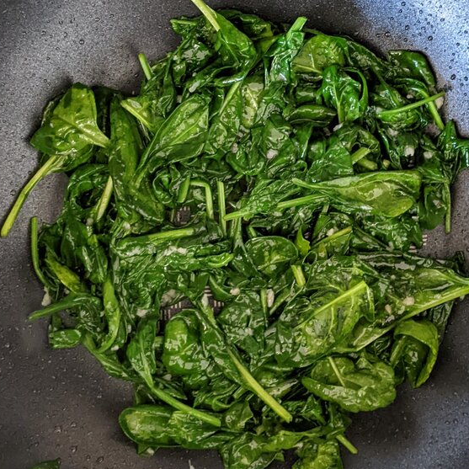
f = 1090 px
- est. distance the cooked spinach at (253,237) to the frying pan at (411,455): 10.1 centimeters
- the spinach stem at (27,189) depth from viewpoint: 41.4 centimeters
